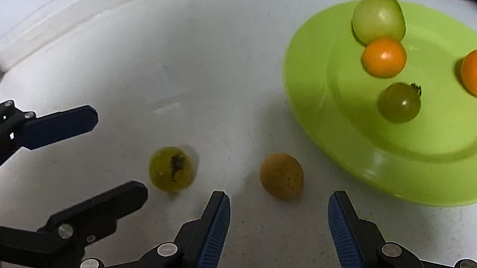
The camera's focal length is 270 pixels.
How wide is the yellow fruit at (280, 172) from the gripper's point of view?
2.5 centimetres

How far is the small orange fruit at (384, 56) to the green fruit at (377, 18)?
3.5 centimetres

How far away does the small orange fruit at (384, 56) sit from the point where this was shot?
19.4 centimetres

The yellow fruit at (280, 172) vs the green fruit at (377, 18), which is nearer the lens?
the yellow fruit

